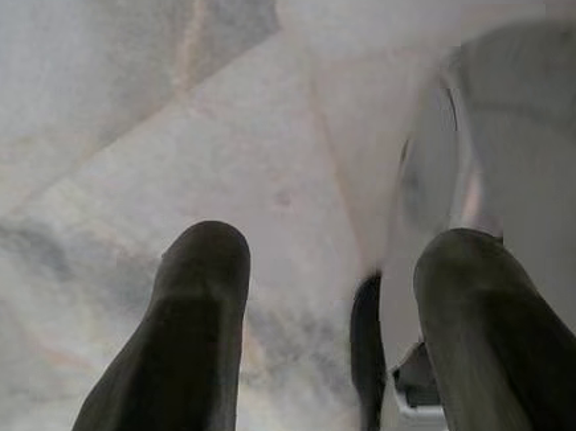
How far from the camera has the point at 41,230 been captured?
51.9 centimetres

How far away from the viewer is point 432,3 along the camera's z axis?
1.656 ft

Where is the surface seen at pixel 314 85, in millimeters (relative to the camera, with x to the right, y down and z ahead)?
(24, -121, 507)

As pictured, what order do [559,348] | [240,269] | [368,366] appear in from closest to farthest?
[559,348] < [240,269] < [368,366]

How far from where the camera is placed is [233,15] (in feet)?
1.68

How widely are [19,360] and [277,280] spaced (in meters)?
0.26

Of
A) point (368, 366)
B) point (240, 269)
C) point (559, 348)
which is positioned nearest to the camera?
point (559, 348)

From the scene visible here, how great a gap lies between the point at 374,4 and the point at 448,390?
1.581ft

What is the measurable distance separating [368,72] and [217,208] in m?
0.19

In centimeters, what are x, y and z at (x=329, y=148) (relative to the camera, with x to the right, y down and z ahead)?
(3.7, -6.2, 50.6)

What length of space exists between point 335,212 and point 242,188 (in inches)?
3.53

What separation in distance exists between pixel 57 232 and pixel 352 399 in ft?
1.06

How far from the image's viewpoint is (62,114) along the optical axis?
1.703ft

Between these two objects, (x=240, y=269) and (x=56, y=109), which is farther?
(x=56, y=109)

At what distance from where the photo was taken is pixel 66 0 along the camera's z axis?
52.2cm

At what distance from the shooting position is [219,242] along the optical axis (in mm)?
98

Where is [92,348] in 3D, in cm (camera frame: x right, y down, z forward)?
(-18.8, 12.8, 51.4)

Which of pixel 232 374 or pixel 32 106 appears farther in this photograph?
pixel 32 106

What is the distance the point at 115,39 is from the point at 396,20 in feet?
0.87

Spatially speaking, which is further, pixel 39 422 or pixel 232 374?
pixel 39 422

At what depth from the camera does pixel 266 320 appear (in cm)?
50.9

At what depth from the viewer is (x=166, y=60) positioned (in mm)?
515

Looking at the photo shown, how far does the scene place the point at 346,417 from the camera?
50.3 centimetres
